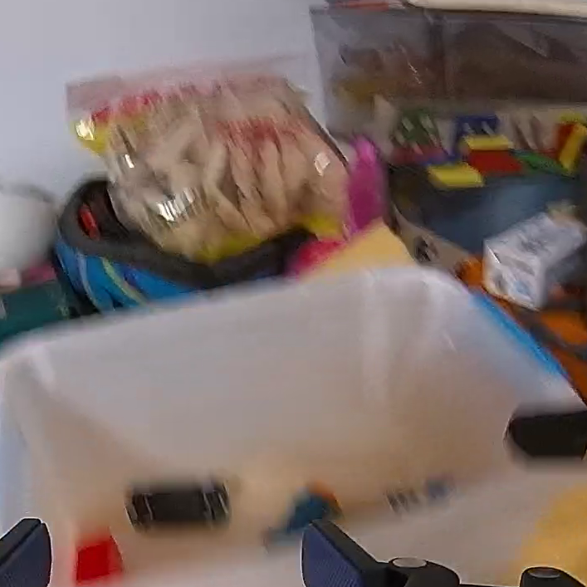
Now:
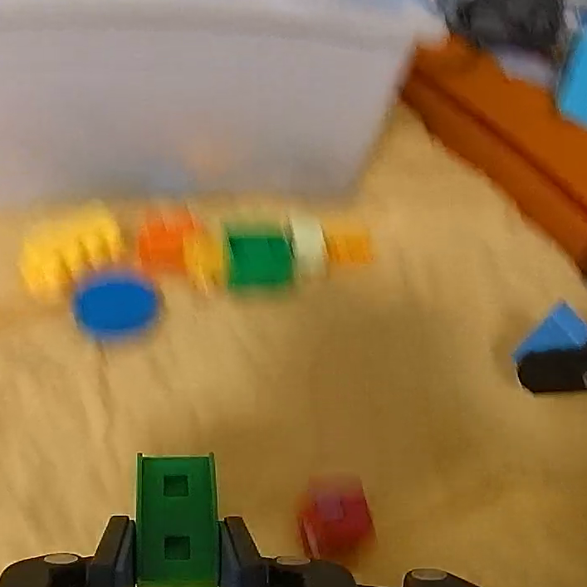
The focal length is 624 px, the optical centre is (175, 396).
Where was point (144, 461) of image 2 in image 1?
out of view
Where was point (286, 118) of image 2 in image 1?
hidden
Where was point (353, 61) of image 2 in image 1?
[503, 510]
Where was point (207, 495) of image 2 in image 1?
out of view
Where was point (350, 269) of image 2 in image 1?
out of view
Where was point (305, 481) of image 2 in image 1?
out of view
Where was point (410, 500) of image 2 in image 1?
out of view
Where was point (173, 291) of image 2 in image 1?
out of view
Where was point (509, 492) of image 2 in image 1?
out of view
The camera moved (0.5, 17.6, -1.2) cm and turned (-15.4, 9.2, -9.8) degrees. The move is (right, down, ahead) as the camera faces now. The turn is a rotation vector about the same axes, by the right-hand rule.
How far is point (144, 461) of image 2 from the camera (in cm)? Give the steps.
Same point in image 1: out of view, so can't triangulate
Estimated depth ≈ 15.9 cm
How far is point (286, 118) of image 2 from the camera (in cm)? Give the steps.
Same point in image 1: hidden, so can't triangulate
Estimated depth ≈ 30.8 cm
